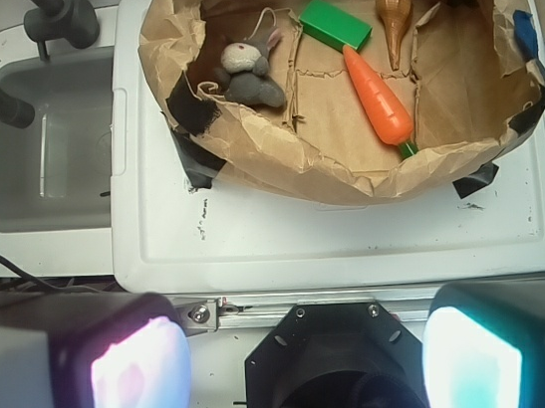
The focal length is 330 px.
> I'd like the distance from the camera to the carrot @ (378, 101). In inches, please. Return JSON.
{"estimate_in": 10.5}
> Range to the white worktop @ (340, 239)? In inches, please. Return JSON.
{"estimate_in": 11.1}
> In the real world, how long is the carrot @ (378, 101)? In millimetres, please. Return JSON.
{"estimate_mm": 98}
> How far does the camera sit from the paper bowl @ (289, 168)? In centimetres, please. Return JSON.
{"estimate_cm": 16.9}
